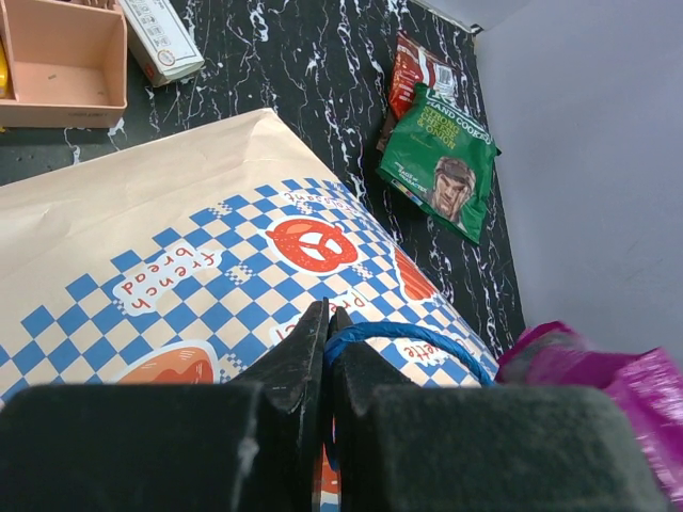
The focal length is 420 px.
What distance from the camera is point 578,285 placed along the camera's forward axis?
2.578ft

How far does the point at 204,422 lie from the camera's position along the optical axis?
3.1 cm

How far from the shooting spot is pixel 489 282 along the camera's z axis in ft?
2.53

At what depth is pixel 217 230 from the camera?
0.23 m

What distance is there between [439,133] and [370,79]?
5.56 inches

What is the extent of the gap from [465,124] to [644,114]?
319 millimetres

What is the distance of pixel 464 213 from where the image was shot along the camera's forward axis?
62.7 centimetres

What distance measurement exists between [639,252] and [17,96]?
874 mm

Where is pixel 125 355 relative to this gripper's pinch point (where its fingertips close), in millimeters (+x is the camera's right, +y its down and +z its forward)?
(-90, 24, 32)

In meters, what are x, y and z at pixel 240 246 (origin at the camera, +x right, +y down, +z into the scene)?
(-0.050, -0.006, 0.222)

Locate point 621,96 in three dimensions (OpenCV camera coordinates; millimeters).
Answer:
(509, -287, 729)

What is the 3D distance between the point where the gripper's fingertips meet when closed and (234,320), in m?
0.07

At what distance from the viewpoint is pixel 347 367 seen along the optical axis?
8.6cm

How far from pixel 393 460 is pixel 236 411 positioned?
0.01 meters

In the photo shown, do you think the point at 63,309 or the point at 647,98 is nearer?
the point at 63,309

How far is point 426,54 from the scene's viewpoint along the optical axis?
72.6 centimetres

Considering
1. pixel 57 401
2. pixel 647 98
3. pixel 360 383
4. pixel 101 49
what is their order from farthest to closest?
pixel 647 98 > pixel 101 49 > pixel 360 383 > pixel 57 401

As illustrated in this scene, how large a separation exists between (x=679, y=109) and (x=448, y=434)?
2.885 feet

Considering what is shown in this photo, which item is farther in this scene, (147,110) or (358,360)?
(147,110)

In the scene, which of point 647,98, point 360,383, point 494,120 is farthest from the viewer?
point 494,120

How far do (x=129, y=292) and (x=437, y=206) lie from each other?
0.49m

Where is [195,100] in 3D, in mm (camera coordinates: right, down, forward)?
(-157, -179, 471)

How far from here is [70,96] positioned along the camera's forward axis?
0.39 m

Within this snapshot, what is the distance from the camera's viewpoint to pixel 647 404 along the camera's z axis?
0.18 meters

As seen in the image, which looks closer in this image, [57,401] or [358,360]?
[57,401]

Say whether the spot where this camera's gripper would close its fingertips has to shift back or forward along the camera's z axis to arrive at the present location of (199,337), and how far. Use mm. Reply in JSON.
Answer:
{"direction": "forward", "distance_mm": 40}

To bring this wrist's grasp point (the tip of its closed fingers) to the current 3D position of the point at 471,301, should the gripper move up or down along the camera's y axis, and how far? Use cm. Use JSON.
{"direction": "down", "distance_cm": 5.5}
